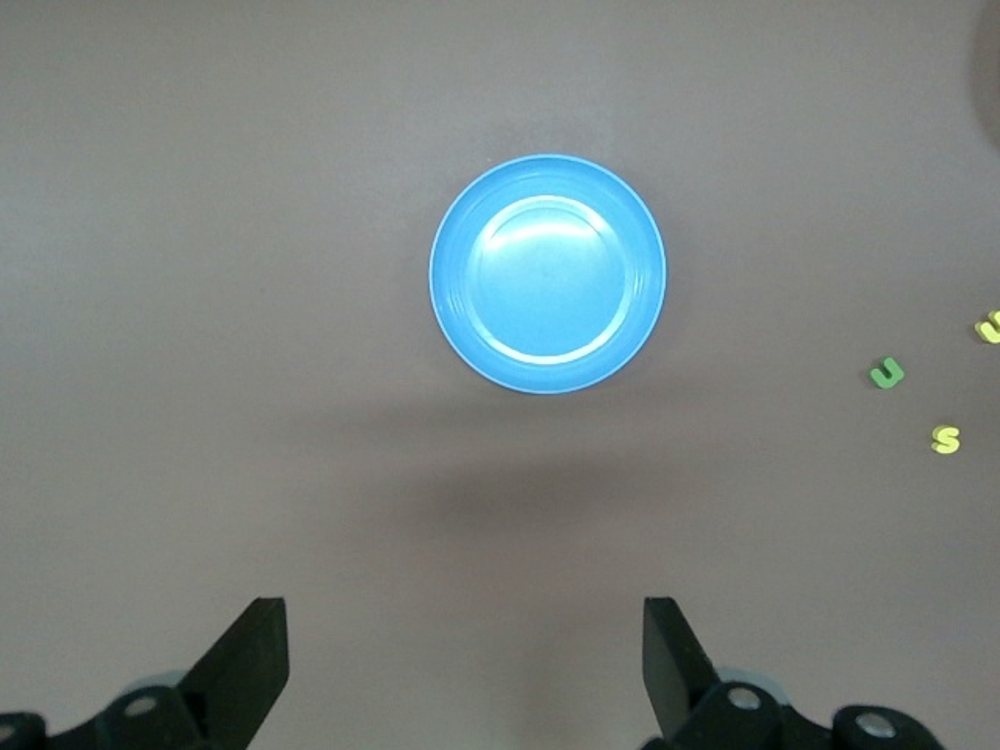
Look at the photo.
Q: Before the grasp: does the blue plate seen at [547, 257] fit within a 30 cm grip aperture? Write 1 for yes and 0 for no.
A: 1
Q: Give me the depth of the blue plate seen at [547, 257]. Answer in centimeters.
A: Approx. 51.9 cm
